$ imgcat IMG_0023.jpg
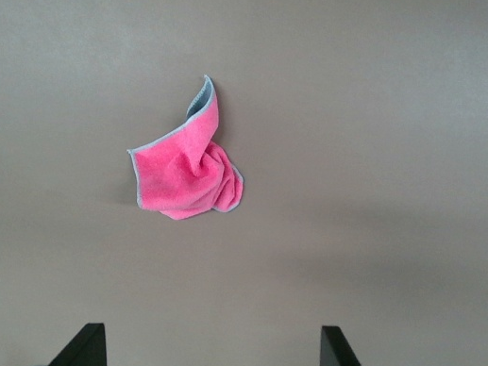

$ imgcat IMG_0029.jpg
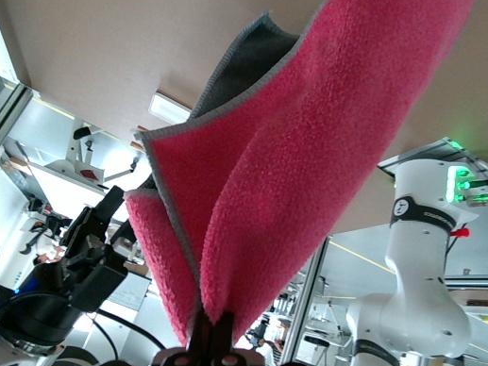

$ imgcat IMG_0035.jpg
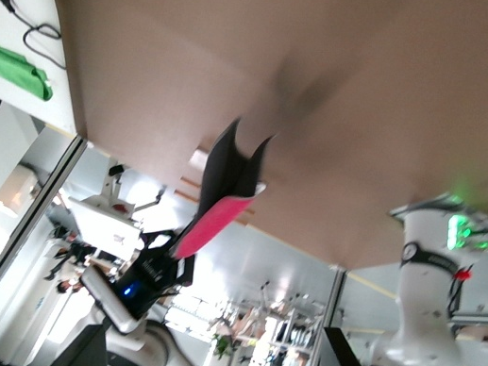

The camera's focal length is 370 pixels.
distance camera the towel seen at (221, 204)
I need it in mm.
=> 538 millimetres
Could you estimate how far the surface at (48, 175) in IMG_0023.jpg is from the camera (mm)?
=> 557 millimetres
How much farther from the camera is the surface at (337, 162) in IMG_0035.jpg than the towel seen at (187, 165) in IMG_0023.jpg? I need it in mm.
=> 357 millimetres
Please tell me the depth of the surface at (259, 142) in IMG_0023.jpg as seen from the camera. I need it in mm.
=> 543 millimetres
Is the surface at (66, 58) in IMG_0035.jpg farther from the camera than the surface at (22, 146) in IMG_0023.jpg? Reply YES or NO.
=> YES
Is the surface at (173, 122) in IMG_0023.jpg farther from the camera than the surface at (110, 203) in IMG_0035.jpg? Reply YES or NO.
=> NO
